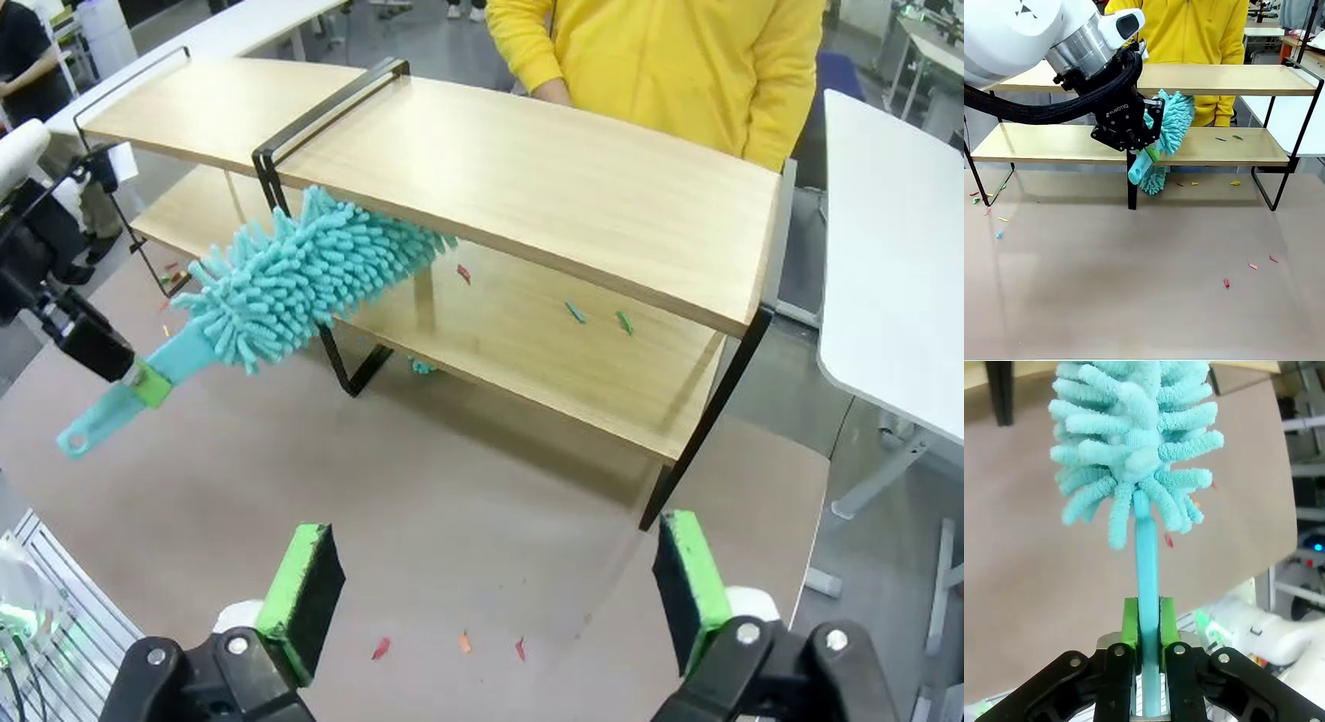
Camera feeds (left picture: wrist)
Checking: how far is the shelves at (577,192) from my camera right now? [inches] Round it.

16 inches

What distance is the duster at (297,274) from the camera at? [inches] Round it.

16 inches

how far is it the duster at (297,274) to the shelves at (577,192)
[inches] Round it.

9 inches

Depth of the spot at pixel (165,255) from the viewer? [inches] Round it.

36 inches

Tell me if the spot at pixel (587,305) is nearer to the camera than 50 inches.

Yes

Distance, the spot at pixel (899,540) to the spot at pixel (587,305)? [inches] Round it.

50 inches

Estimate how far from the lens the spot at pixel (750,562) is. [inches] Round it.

22 inches

